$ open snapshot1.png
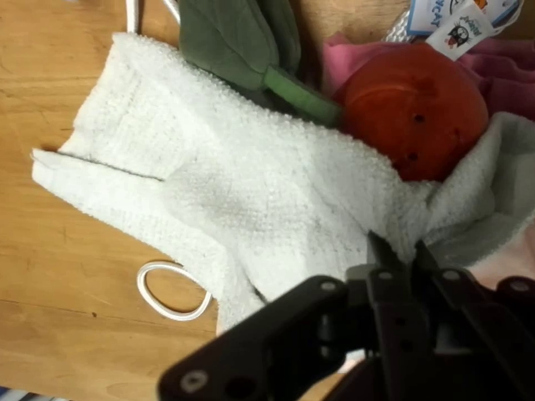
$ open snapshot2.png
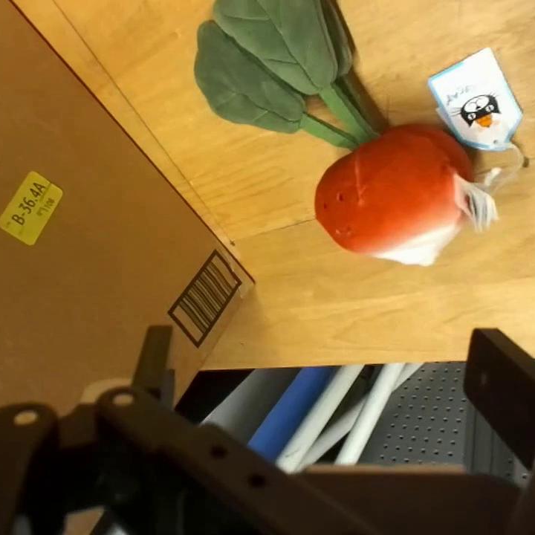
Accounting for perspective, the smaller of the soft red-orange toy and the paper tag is the paper tag.
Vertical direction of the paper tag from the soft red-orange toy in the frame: up
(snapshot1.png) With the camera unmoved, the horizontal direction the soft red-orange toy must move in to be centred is left.
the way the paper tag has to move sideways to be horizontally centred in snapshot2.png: left.
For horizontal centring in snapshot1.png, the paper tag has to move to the left.
